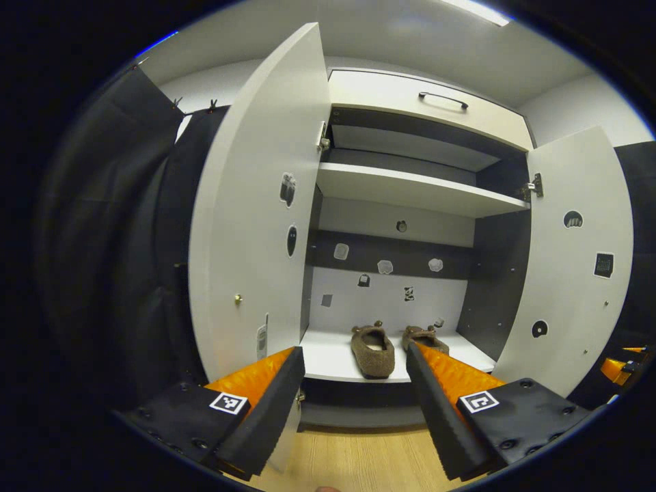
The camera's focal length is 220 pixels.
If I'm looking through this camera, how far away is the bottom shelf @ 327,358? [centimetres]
Approximately 44.2 centimetres
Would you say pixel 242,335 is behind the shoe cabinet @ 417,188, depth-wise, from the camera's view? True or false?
False
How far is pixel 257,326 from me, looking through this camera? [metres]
Approximately 0.178 metres
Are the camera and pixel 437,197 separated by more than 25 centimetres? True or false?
True
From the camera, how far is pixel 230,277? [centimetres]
Approximately 13.2 centimetres
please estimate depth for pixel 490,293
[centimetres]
Approximately 46.0 centimetres
